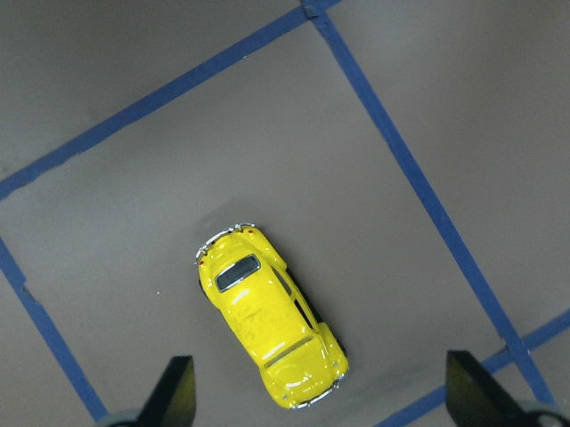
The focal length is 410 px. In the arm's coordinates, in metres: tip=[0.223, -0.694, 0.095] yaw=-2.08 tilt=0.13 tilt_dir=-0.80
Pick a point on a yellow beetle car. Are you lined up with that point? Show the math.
Yellow beetle car: at (246, 279)
Where the gripper would land: (305, 325)
Gap right in the image: about -0.032 m
Gap up in the image: about 0.026 m
Image right, in the arm's axes = (cos(yaw), sin(yaw)) = (cos(-2.08), sin(-2.08)) = (-0.487, -0.873)
Image up, in the arm's axes = (-sin(yaw), cos(yaw)) = (0.873, -0.487)
Move = gap right * image right + gap up * image up = -0.032 * (-0.487, -0.873) + 0.026 * (0.873, -0.487) = (0.038, 0.015) m
New position = tip + move = (0.223, -0.694) + (0.038, 0.015) = (0.261, -0.679) m
Distance to move = sqrt(0.038^2 + 0.015^2) = 0.041 m
Lined up (within 0.02 m)? 0.041 >= 0.02, so no
